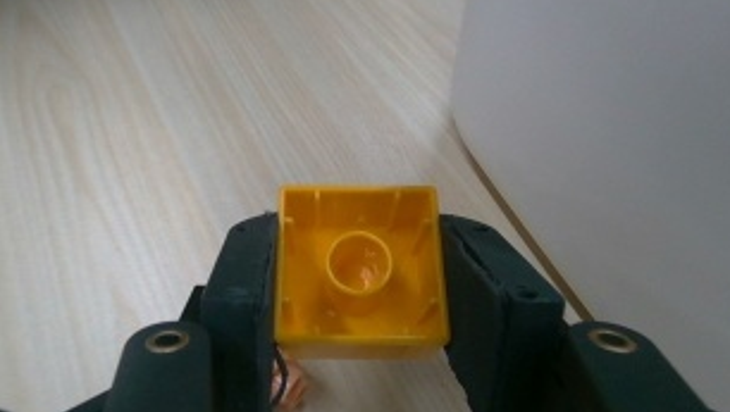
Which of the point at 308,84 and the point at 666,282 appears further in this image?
the point at 308,84

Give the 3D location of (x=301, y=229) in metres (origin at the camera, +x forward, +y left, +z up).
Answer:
(0.107, 0.013, -0.005)

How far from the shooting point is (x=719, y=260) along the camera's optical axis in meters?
0.103

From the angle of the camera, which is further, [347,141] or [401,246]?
[347,141]

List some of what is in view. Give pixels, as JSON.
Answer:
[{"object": "orange-yellow brick", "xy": [361, 232]}]

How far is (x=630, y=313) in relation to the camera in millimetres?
138

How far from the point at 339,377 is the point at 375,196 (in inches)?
3.12

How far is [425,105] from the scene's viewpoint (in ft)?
0.667

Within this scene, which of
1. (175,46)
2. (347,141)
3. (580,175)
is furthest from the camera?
(175,46)

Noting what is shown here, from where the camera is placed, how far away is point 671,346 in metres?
0.130

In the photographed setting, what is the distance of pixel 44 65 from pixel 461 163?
181 millimetres

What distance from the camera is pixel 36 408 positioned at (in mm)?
149

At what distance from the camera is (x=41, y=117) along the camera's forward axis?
201mm

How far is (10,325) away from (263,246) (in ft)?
0.427

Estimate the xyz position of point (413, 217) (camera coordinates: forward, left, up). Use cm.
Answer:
(10.3, -0.9, -0.2)

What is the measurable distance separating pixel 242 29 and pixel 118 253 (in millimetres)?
110

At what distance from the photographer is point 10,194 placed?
18.4 centimetres

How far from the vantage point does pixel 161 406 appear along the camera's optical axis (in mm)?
55
